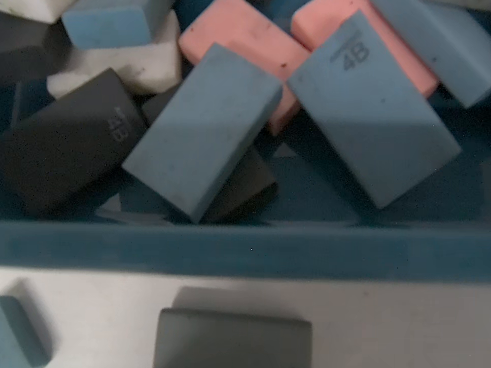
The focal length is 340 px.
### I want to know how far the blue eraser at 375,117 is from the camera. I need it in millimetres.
Around 89 mm.

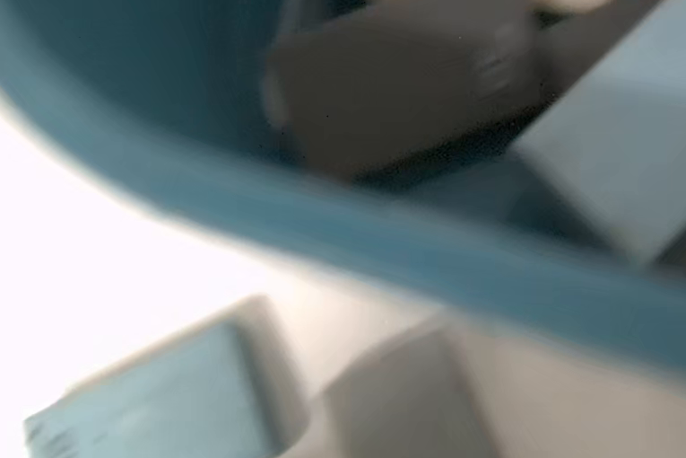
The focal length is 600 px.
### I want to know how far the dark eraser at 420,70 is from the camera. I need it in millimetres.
Around 99 mm.

